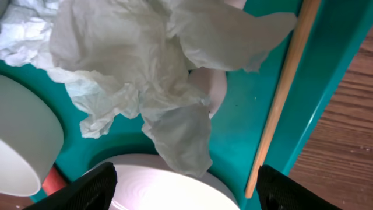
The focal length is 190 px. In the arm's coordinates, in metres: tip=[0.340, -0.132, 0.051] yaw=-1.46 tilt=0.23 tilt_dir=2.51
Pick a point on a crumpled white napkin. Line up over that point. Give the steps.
Crumpled white napkin: pixel (145, 76)
Spot straight below the gripper: (188, 156)
Gap right in the picture ≈ -0.023 m
Gap up in the picture ≈ 0.042 m
Picture right, in the arm's axes = (cos(yaw), sin(yaw)) = (cos(-1.46), sin(-1.46)) = (0.111, -0.994)
Picture up, in the arm's axes = (-sin(yaw), cos(yaw)) = (0.994, 0.111)
Move = gap right * picture right + gap up * picture up = -0.023 * (0.111, -0.994) + 0.042 * (0.994, 0.111) = (0.039, 0.028) m
New position = tip + move = (0.340, -0.132) + (0.039, 0.028) = (0.379, -0.104) m
Length of the move = sqrt(0.039^2 + 0.028^2) = 0.048 m
Lined up to begin with (within 0.02 m)? 0.048 >= 0.02, so no
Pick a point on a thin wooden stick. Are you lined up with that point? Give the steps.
Thin wooden stick: pixel (282, 100)
Spot straight below the gripper: (188, 156)
Gap right in the picture ≈ 0.053 m
Gap up in the picture ≈ 0.017 m
Picture right, in the arm's axes = (cos(yaw), sin(yaw)) = (cos(-1.46), sin(-1.46)) = (0.111, -0.994)
Picture up, in the arm's axes = (-sin(yaw), cos(yaw)) = (0.994, 0.111)
Move = gap right * picture right + gap up * picture up = 0.053 * (0.111, -0.994) + 0.017 * (0.994, 0.111) = (0.023, -0.051) m
New position = tip + move = (0.340, -0.132) + (0.023, -0.051) = (0.363, -0.183) m
Length of the move = sqrt(0.023^2 + (-0.051)^2) = 0.056 m
Lined up (within 0.02 m)? 0.056 >= 0.02, so no
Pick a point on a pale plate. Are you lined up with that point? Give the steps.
Pale plate: pixel (169, 186)
Spot straight below the gripper: (188, 156)
Gap right in the picture ≈ -0.027 m
Gap up in the picture ≈ -0.112 m
Picture right, in the arm's axes = (cos(yaw), sin(yaw)) = (cos(-1.46), sin(-1.46)) = (0.111, -0.994)
Picture up, in the arm's axes = (-sin(yaw), cos(yaw)) = (0.994, 0.111)
Move = gap right * picture right + gap up * picture up = -0.027 * (0.111, -0.994) + (-0.112) * (0.994, 0.111) = (-0.114, 0.014) m
New position = tip + move = (0.340, -0.132) + (-0.114, 0.014) = (0.226, -0.118) m
Length of the move = sqrt((-0.114)^2 + 0.014^2) = 0.115 m
Lined up (within 0.02 m)? 0.115 >= 0.02, so no
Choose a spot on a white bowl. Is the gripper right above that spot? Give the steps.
White bowl: pixel (24, 152)
Spot straight below the gripper: (188, 156)
Gap right in the picture ≈ -0.113 m
Gap up in the picture ≈ -0.019 m (measured parallel to the ground, though from here the point appears above the landing spot)
Picture right, in the arm's axes = (cos(yaw), sin(yaw)) = (cos(-1.46), sin(-1.46)) = (0.111, -0.994)
Picture up, in the arm's axes = (-sin(yaw), cos(yaw)) = (0.994, 0.111)
Move = gap right * picture right + gap up * picture up = -0.113 * (0.111, -0.994) + (-0.019) * (0.994, 0.111) = (-0.031, 0.110) m
New position = tip + move = (0.340, -0.132) + (-0.031, 0.110) = (0.309, -0.022) m
Length of the move = sqrt((-0.031)^2 + 0.110^2) = 0.114 m
Lined up (within 0.02 m)? 0.114 >= 0.02, so no
